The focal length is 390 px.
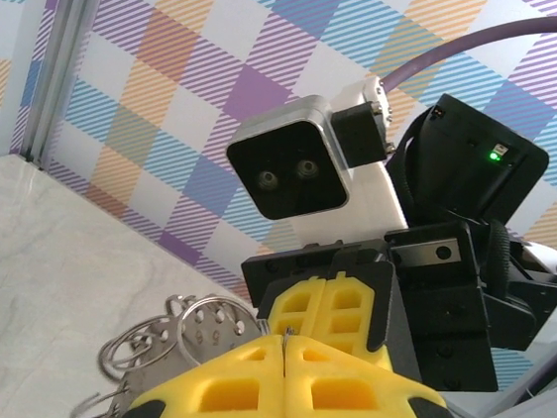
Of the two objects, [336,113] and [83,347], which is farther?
[83,347]

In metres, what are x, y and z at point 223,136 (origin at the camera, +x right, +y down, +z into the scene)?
(-0.095, -0.127, 0.678)

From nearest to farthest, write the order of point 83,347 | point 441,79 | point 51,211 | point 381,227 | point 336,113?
point 336,113 → point 381,227 → point 83,347 → point 441,79 → point 51,211

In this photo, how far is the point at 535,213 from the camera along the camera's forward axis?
0.604 m

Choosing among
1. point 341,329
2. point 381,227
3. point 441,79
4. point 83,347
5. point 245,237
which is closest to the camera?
point 341,329

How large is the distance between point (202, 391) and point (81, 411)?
0.374 metres

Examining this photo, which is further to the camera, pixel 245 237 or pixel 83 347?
pixel 245 237

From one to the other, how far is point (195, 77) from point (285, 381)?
25.76 inches

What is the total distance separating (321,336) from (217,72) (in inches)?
23.49

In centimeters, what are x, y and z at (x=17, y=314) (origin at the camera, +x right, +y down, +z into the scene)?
(-30.8, 12.5, 45.6)

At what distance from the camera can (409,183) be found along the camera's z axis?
0.218 metres

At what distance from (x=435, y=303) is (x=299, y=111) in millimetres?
94

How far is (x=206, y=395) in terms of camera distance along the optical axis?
2.74 inches

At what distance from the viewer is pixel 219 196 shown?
71.6 cm

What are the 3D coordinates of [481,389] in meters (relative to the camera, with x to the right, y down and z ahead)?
(0.081, 0.072, 0.152)

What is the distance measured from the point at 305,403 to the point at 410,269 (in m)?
0.115

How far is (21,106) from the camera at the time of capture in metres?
0.681

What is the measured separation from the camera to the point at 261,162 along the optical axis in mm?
159

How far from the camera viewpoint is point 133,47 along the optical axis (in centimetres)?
66.2

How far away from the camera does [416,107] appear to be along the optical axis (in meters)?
0.593

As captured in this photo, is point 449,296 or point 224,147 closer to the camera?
point 449,296

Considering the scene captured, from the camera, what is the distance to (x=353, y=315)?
12.6 centimetres

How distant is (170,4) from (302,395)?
27.20 inches
